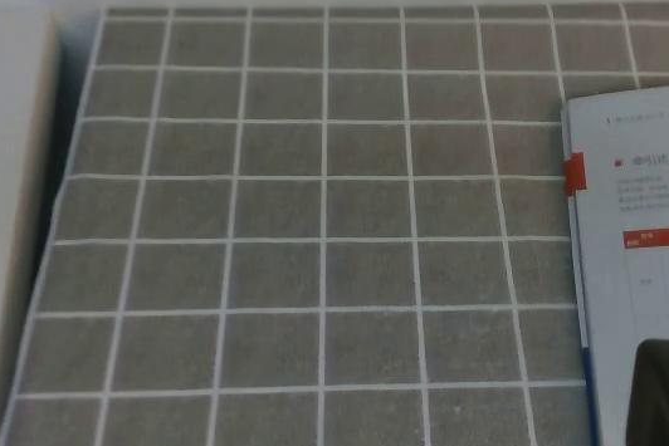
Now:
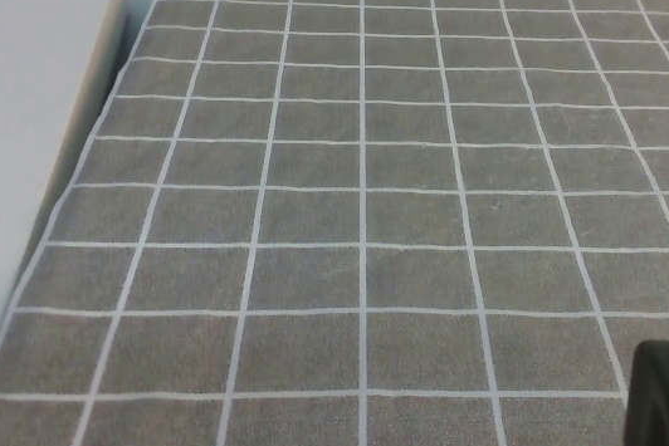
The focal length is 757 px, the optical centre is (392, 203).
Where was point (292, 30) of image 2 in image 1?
[248, 120]
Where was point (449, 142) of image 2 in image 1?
[416, 304]
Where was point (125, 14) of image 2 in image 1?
[60, 70]
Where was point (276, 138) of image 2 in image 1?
[233, 306]
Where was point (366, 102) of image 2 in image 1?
[330, 240]
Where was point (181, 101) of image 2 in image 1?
[131, 248]
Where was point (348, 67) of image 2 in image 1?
[311, 181]
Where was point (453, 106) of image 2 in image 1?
[422, 243]
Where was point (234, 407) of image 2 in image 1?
out of view
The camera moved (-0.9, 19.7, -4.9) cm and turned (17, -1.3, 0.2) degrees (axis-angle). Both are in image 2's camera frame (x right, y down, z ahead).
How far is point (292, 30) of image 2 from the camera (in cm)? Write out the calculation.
Match in image 1: (248, 120)
Lens distortion: small
Corrected for the turn = (248, 120) rotated by (-17, 1.3, -0.2) degrees = (264, 347)
Parallax in y = 347 - 30 = 317 px
Pixels from centre = 347 - 203 = 144 px
Depth = (focal length · move down - pixels from centre · move ahead) / parallax = (757 · 19.7 - 144 · (-4.9)) / 317 = (14912.9 - (-705.6)) / 317 = 15618.5 / 317 = 49.3 cm
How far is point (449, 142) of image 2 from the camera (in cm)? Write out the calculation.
Match in image 1: (416, 304)
Lens distortion: small
Corrected for the turn = (416, 304) rotated by (-17, 1.3, -0.2) degrees = (437, 550)
Parallax in y = 550 - 142 = 408 px
Pixels from centre = 550 - 203 = 347 px
Depth = (focal length · move down - pixels from centre · move ahead) / parallax = (757 · 19.7 - 347 · (-4.9)) / 408 = (14912.9 - (-1700.3)) / 408 = 16613.2 / 408 = 40.7 cm
